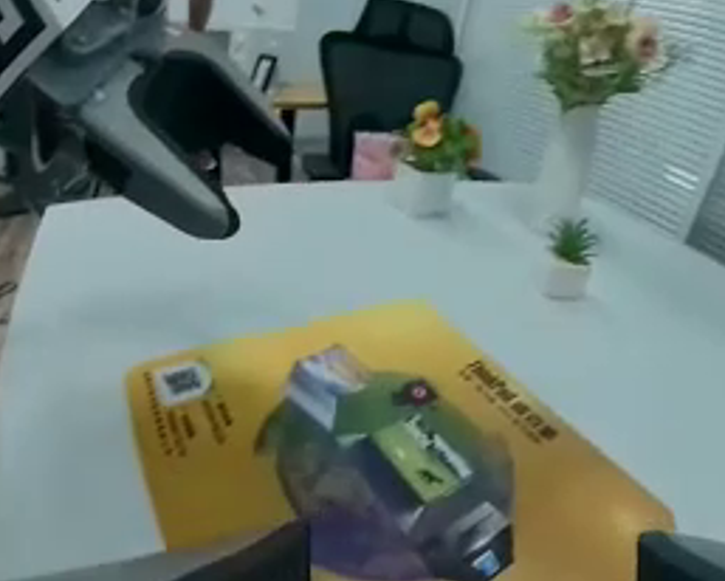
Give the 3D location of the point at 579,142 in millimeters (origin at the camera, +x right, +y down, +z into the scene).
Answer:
(285, -209, 515)

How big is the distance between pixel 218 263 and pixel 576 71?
467 millimetres

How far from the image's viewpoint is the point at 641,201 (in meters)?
0.927

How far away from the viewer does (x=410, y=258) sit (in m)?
0.473

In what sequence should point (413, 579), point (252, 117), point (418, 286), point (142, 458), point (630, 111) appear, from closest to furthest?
point (413, 579), point (142, 458), point (252, 117), point (418, 286), point (630, 111)

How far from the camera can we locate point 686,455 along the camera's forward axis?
9.21 inches

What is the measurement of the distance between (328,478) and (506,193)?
2.214 ft

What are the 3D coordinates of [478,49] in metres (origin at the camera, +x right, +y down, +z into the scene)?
(0.378, -0.885, 1.411)

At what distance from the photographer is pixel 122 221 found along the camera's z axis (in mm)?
487

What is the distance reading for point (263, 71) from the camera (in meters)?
1.607

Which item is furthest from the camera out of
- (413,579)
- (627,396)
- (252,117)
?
(627,396)

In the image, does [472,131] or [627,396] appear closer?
[627,396]

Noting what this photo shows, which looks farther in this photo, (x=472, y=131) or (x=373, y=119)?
(x=373, y=119)

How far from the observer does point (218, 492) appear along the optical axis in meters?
0.211

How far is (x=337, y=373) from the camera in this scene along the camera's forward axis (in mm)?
299

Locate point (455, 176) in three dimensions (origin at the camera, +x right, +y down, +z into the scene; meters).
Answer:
(0.124, -0.160, 0.573)

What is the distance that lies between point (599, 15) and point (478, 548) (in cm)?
55.2

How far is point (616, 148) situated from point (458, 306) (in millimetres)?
907

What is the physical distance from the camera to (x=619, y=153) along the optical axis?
97.0cm

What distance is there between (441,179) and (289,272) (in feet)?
0.859

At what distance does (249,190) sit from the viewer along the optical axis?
1.979ft

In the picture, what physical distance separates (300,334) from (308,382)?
5.5cm

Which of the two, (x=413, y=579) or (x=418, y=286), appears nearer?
(x=413, y=579)
